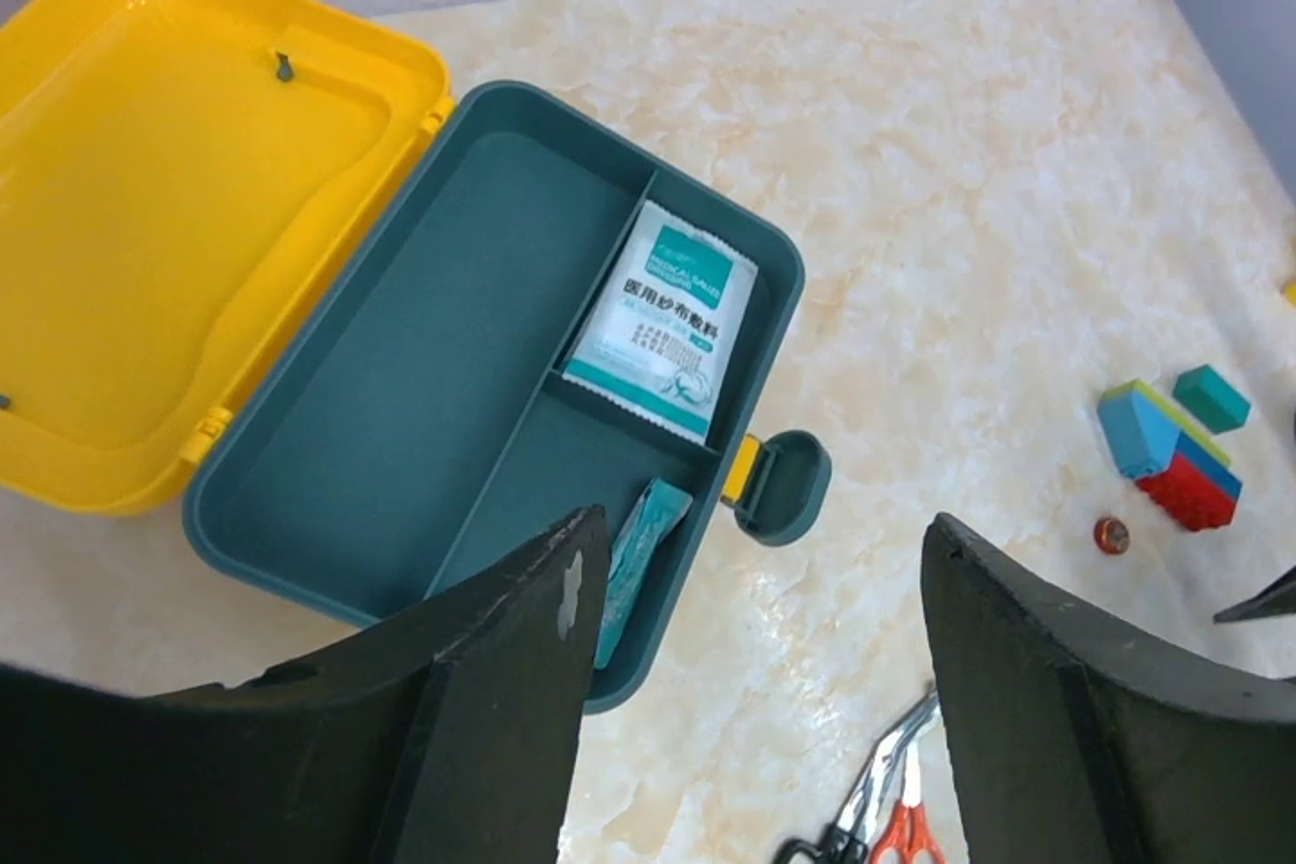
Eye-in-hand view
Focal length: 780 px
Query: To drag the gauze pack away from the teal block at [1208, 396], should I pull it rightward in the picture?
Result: no
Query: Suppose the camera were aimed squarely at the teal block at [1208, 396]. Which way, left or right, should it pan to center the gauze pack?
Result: left
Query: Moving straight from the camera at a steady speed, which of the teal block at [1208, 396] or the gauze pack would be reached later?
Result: the teal block
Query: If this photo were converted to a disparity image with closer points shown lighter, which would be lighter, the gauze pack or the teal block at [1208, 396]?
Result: the gauze pack
